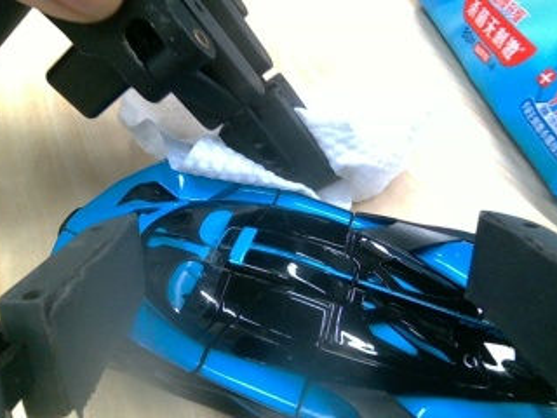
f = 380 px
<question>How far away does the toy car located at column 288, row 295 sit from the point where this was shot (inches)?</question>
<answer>3.5 inches.</answer>
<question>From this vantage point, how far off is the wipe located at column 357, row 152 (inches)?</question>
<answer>Depth: 4.8 inches.</answer>
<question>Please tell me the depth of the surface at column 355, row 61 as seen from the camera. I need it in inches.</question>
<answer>Close to 8.5 inches.</answer>
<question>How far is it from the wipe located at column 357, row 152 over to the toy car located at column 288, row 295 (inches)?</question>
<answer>Straight line: 2.2 inches.</answer>
